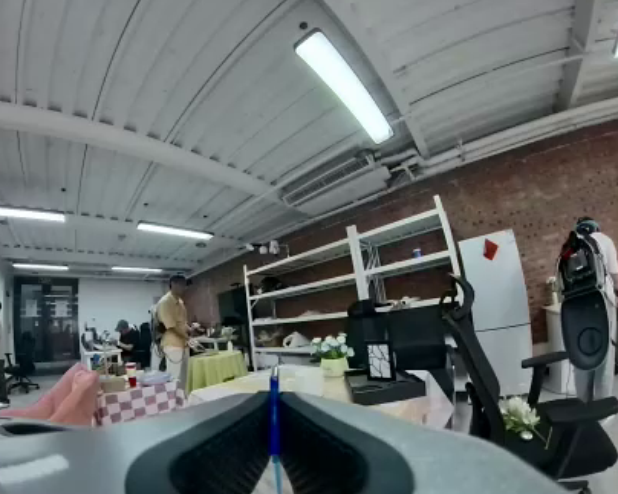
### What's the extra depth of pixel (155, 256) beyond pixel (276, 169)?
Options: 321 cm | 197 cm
197 cm

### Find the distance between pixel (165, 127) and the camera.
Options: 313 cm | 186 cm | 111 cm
186 cm

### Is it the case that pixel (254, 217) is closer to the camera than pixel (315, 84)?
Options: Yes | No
No

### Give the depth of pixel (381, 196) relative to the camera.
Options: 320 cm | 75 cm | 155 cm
320 cm

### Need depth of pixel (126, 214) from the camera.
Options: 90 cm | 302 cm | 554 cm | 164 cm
302 cm

